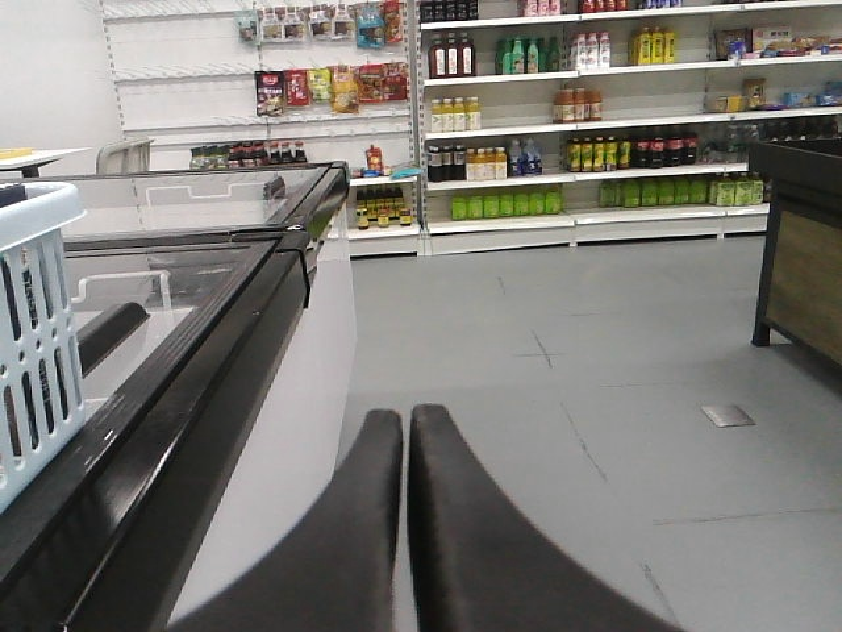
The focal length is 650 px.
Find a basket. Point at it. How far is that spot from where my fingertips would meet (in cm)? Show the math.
Where the fingertips would meet: pixel (407, 449), depth ≈ 12.0 cm
Basket: pixel (33, 331), depth ≈ 35.2 cm
Ahead = object depth − fingertip depth = 35.2 − 12.0 = 23.2 cm
Right of the fingertips ≈ -20.1 cm
Down from the fingertips ≈ -0.6 cm
Total distance = √(ahead² + right² + down²) = √(23.2² + (-20.1)² + (-0.6)²) = 30.7 cm
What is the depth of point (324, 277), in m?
1.217
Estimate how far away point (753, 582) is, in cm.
136.5
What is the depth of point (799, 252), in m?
2.188
